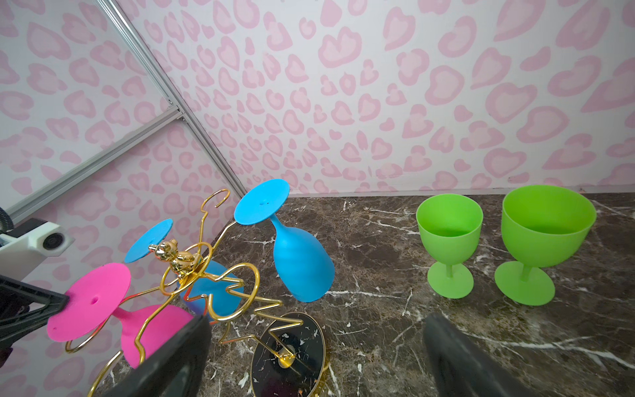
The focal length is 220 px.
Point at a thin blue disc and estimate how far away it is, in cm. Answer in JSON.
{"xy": [265, 197], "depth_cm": 28.3}
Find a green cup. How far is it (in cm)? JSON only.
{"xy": [448, 214], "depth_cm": 36.2}
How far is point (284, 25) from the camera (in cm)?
50.3
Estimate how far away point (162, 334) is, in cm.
29.2
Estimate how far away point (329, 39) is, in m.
0.48
